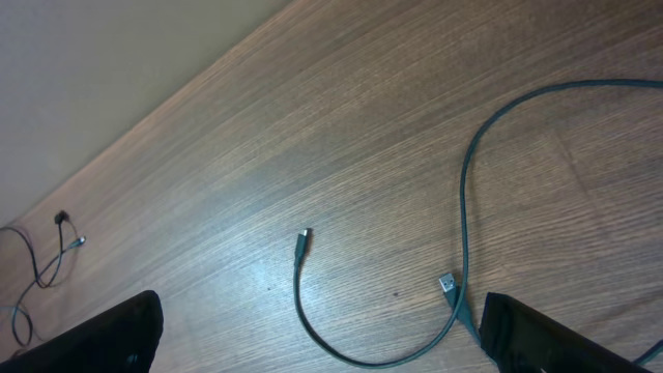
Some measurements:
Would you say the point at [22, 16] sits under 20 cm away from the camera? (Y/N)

N

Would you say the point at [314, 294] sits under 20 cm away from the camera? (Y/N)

N

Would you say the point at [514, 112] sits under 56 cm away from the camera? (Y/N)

Y

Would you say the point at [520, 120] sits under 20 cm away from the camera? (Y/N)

N

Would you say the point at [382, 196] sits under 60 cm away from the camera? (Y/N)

Y

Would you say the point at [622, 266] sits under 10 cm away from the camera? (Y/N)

N

